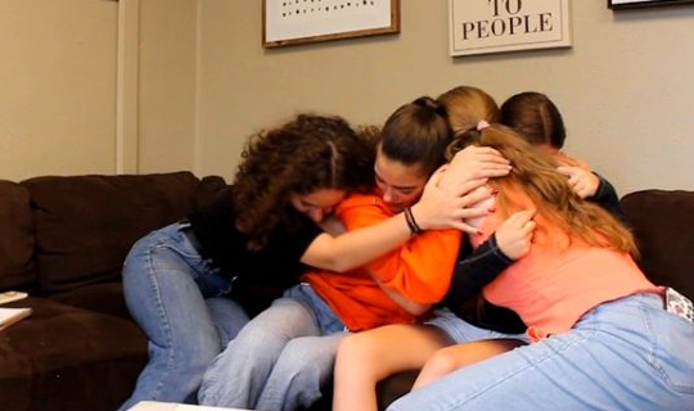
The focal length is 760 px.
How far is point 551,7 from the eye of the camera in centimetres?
234

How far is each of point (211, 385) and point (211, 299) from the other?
0.45 metres

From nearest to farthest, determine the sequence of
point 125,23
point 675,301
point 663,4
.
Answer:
point 675,301
point 663,4
point 125,23

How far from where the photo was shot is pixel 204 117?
3271 millimetres

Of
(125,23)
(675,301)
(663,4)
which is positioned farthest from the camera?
(125,23)

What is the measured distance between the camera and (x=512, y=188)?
1473mm

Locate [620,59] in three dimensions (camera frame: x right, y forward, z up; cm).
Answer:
(81, 226, 44)

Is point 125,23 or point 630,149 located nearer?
point 630,149

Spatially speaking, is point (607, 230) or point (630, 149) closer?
point (607, 230)

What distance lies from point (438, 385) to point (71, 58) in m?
2.11

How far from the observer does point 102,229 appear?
246cm

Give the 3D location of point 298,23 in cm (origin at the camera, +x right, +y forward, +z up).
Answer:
(-18, 292, 70)

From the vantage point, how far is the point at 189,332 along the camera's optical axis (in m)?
1.90

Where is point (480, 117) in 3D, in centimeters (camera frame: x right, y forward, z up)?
(30, 171, 20)

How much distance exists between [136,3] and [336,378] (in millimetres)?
1993

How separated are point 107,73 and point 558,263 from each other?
7.00ft

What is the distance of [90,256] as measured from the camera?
2425 mm

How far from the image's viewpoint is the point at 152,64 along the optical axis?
10.2 feet

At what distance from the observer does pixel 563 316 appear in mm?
1342

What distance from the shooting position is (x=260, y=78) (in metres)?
3.08

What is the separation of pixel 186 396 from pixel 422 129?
2.82 feet

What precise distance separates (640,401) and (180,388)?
1076mm

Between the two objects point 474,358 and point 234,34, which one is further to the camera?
point 234,34
